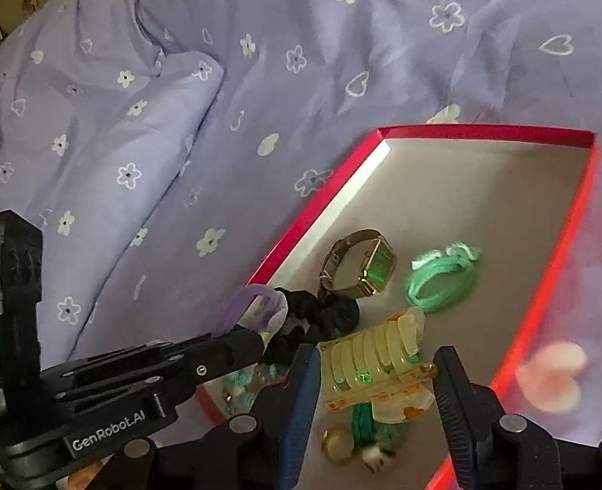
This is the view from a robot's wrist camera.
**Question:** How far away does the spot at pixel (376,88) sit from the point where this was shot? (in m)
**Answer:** The camera is 0.398 metres from the spot at pixel (376,88).

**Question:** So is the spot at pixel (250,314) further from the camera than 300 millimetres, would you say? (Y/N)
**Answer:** N

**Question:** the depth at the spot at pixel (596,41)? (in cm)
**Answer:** The spot at pixel (596,41) sits about 21.8 centimetres away.

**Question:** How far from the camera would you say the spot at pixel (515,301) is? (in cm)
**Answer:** Approximately 17.3 centimetres.

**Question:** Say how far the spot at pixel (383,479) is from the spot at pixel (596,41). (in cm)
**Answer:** Around 39.8 centimetres.

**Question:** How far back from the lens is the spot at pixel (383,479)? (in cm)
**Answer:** The spot at pixel (383,479) sits about 15.6 centimetres away.

